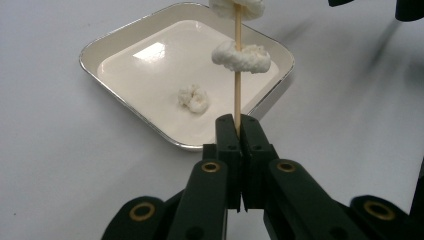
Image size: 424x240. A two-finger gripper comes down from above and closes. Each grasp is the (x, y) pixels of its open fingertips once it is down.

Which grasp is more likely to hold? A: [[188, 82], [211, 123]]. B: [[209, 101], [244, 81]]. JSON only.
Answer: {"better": "A", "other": "finger_hits_object"}

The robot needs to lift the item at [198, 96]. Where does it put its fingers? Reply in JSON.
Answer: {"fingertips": [[164, 102], [220, 104]]}

